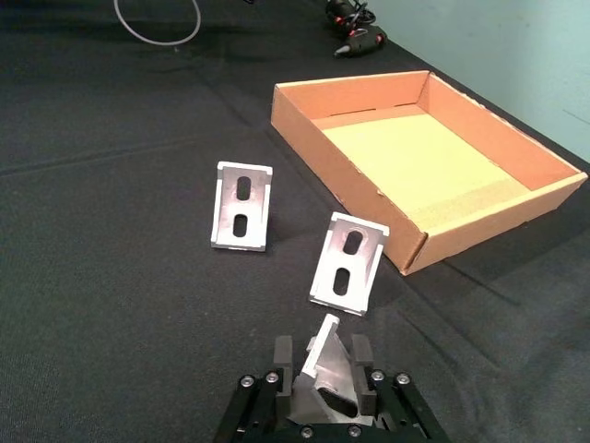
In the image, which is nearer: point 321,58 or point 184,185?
point 184,185

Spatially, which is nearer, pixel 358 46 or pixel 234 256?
pixel 234 256

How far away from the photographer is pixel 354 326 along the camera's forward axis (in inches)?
8.47

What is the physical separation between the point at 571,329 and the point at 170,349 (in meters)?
0.26

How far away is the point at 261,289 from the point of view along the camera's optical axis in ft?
0.73

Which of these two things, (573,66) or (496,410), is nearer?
(496,410)

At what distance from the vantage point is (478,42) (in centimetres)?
75.6

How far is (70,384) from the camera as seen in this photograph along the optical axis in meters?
0.17

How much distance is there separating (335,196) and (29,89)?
0.29 m

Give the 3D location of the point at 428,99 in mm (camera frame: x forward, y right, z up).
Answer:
(427, 158, 145)

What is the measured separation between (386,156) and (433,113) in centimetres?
12.4

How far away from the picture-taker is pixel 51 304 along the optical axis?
0.633 feet

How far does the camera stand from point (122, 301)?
0.20m

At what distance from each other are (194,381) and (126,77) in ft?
1.05

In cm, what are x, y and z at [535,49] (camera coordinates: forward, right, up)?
(66.9, 44.7, 32.1)

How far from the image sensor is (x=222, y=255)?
0.770ft

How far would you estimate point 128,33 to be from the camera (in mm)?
443

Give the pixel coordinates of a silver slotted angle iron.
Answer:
(324, 374)
